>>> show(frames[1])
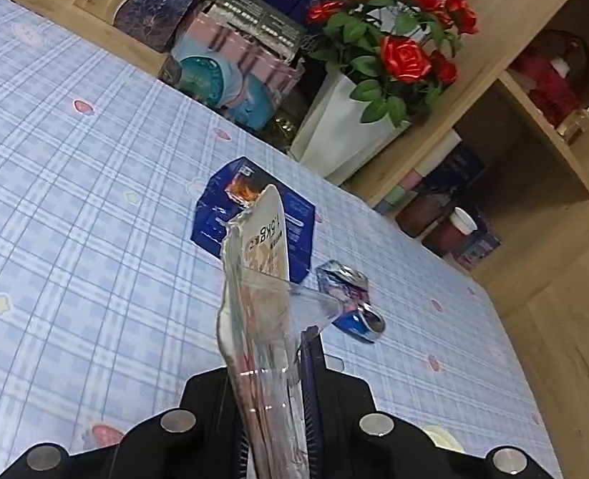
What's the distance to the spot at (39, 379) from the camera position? roughly 23.8 cm
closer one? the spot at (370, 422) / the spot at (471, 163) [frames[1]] the spot at (370, 422)
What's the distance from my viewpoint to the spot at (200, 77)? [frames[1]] roughly 64.8 cm
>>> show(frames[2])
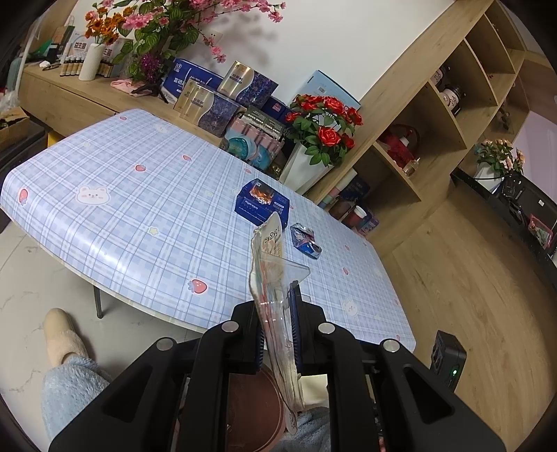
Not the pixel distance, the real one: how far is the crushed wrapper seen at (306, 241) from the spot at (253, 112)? roughly 59.4 cm
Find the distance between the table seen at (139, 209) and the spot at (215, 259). roughly 16.3 cm
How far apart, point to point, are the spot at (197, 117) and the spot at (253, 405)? roughly 102.3 cm
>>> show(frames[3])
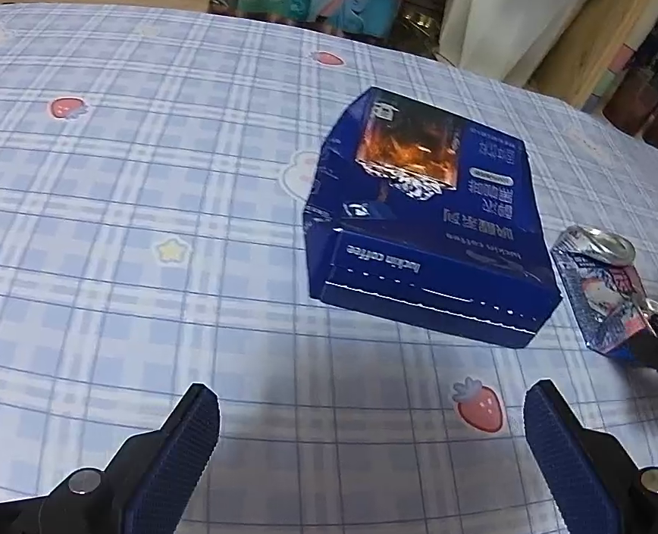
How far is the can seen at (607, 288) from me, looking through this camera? roughly 27.0 cm
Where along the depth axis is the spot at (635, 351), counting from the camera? roughly 22.5 cm
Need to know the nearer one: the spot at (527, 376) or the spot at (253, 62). the spot at (527, 376)
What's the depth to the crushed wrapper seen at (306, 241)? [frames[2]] roughly 53.9 cm
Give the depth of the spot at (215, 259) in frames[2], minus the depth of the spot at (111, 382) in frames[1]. 8.0 cm
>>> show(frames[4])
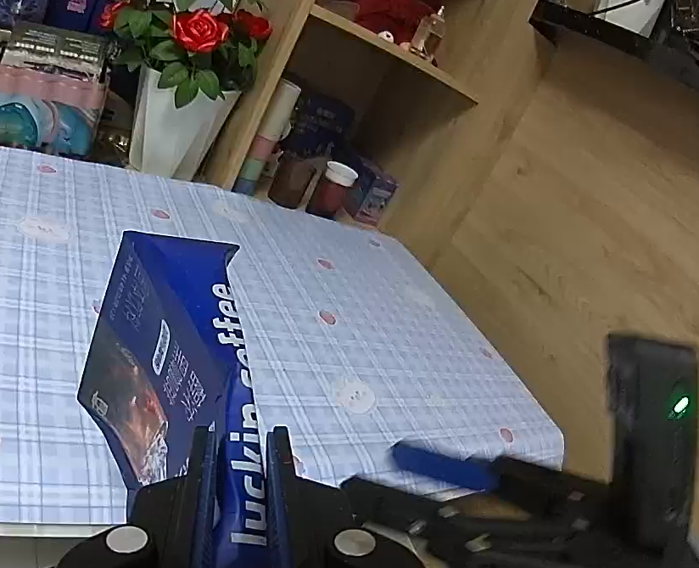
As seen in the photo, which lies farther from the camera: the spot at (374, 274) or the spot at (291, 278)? the spot at (374, 274)
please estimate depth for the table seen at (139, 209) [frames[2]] roughly 31.5 cm
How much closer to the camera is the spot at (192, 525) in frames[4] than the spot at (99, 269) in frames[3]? 12.4 cm
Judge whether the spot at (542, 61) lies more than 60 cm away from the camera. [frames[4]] yes
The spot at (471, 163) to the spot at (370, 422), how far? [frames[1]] roughly 111.9 cm
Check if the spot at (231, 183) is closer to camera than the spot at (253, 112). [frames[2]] yes
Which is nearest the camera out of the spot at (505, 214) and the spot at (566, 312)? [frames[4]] the spot at (566, 312)
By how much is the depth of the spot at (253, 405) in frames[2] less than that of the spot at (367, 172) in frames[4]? 71.3 cm
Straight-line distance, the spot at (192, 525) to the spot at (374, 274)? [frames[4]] roughly 81.3 cm
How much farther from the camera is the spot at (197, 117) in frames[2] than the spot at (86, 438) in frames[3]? 60.8 cm
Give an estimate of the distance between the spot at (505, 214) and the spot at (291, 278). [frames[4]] roughly 54.4 cm
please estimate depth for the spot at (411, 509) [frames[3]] roughly 16.9 cm
